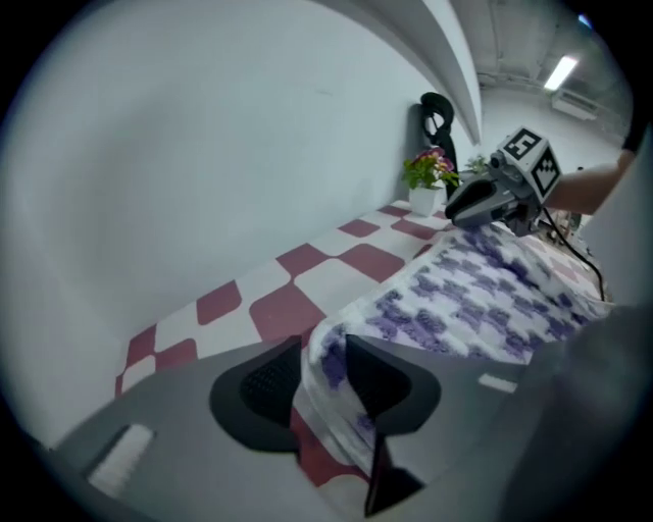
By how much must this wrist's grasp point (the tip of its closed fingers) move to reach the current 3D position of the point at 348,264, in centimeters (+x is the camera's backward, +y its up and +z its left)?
(-12.0, 4.7, -2.6)

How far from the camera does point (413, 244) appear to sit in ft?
0.838

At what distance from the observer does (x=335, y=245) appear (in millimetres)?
279

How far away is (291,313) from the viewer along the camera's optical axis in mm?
169

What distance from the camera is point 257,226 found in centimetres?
27.8

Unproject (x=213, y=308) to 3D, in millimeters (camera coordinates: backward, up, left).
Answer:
(-183, -68, 157)

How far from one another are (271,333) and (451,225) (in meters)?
0.412

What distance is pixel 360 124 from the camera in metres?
0.324

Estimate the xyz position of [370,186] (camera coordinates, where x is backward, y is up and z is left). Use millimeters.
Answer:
(-435, 227, -137)

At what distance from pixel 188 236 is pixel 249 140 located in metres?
0.190

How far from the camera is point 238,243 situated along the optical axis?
0.869 ft

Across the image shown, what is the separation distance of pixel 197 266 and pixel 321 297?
0.754 feet

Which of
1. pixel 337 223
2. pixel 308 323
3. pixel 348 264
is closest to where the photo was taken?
pixel 308 323

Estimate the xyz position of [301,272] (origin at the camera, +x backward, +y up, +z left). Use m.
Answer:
(-0.227, -0.019, 0.037)

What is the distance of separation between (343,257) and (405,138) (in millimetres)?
578

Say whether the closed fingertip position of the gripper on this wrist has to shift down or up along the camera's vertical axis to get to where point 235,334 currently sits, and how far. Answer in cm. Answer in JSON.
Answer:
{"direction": "down", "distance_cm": 3.1}

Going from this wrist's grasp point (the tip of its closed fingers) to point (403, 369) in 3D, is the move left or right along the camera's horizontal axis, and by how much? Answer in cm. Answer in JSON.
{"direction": "right", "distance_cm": 2.8}

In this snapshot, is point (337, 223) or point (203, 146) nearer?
point (203, 146)

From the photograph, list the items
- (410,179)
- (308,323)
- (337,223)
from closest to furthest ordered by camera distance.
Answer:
(308,323) < (410,179) < (337,223)

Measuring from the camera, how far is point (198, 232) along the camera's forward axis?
21.3 cm

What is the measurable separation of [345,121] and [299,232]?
0.296 metres

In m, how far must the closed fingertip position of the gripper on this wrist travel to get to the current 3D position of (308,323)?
0.055

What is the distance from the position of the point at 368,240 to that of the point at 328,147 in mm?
230

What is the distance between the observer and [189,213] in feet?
0.632

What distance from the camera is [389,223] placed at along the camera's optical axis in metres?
0.330

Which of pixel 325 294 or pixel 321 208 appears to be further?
pixel 321 208
